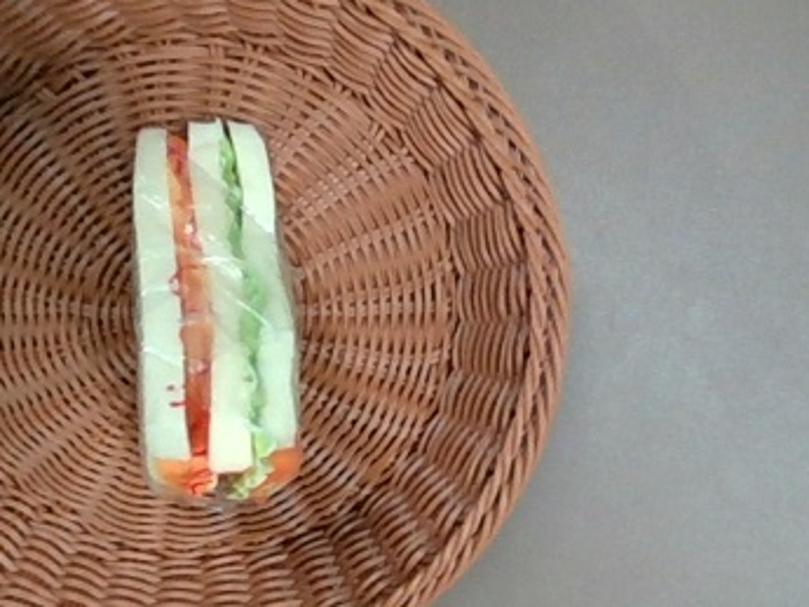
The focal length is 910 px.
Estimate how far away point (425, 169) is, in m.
0.364
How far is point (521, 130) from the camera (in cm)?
32.0
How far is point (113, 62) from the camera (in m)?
0.357
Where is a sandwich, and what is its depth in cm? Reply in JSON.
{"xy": [214, 315], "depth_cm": 28.9}
